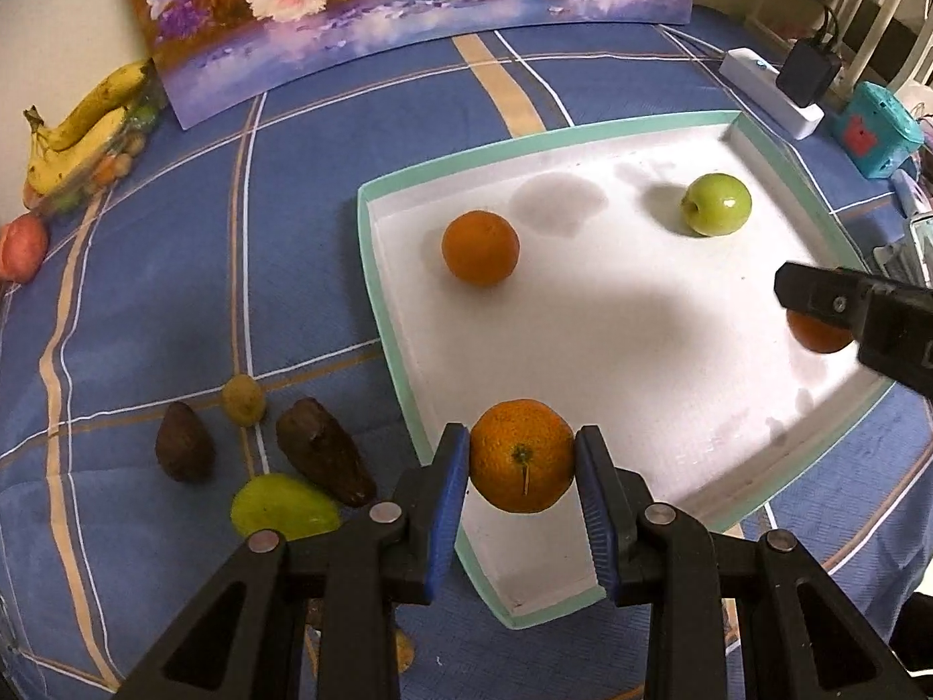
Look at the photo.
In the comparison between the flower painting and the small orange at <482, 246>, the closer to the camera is the small orange.
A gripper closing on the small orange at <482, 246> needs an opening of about 38mm.
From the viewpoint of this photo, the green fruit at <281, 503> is 140mm away.
